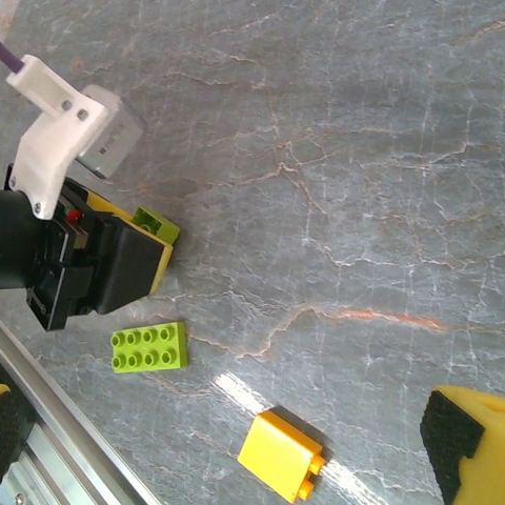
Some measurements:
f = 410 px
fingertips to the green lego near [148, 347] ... 21.4cm.
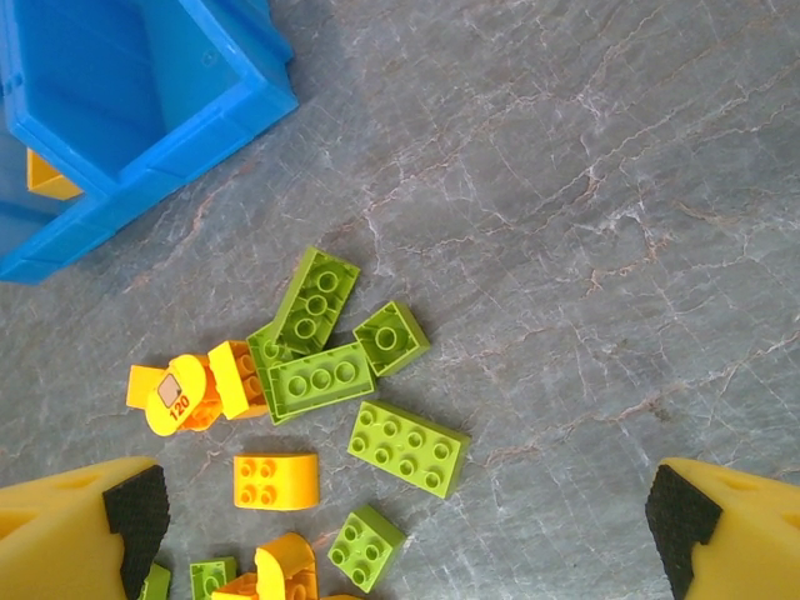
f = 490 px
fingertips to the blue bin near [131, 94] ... 42.4cm.
